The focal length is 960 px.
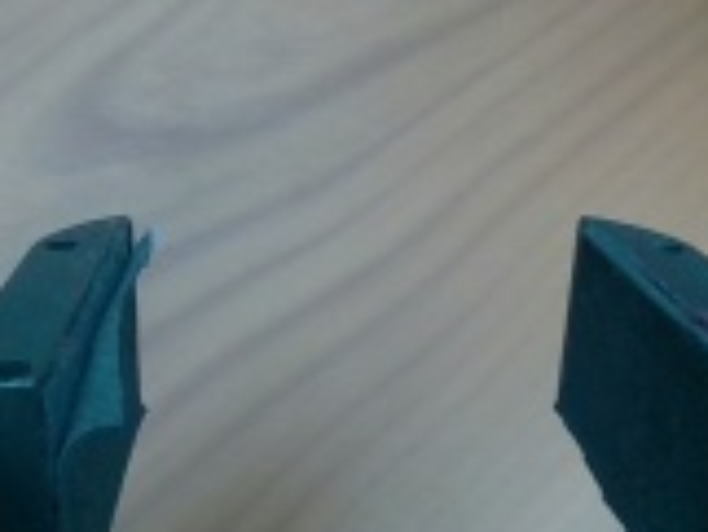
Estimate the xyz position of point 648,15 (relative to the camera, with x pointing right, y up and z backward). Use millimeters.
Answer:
(62, 53, -207)

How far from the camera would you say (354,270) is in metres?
0.17

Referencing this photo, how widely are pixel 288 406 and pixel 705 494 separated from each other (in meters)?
0.09

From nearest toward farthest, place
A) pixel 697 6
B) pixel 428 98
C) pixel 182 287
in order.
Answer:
pixel 182 287
pixel 428 98
pixel 697 6

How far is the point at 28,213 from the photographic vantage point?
16.4 centimetres

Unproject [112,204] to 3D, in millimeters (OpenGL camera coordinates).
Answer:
(-44, 11, -168)

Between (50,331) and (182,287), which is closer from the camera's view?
(50,331)

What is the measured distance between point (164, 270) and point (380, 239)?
0.04 metres

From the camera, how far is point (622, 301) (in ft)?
0.30

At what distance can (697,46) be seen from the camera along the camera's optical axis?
207 millimetres

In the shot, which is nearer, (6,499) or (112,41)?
(6,499)

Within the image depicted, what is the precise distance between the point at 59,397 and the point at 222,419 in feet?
0.28

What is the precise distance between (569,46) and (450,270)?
0.06m

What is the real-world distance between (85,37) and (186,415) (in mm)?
76

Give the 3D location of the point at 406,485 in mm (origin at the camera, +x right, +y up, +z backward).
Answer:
(8, -36, -161)

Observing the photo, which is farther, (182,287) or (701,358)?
(182,287)

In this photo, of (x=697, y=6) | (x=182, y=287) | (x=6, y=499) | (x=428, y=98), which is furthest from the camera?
(x=697, y=6)

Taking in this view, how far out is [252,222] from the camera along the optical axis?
0.17 metres

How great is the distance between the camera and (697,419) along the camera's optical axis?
0.268ft

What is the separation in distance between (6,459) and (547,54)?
6.05 inches

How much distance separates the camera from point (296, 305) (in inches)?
6.62

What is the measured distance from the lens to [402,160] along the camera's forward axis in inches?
7.19

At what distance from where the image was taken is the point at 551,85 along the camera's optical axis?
196 millimetres
